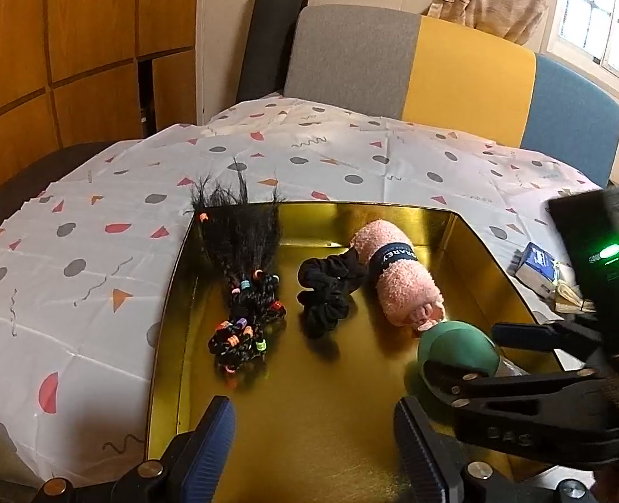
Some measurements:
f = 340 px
distance camera to the gold tray at (166, 346) = 20.3 cm.
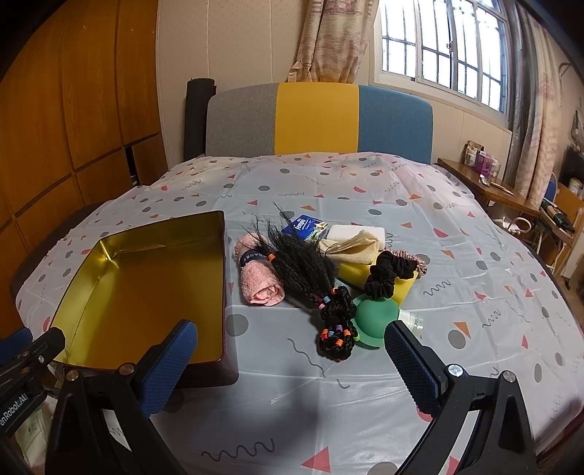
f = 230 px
distance camera to the black hairpiece at (303, 263) = 25.6 cm.
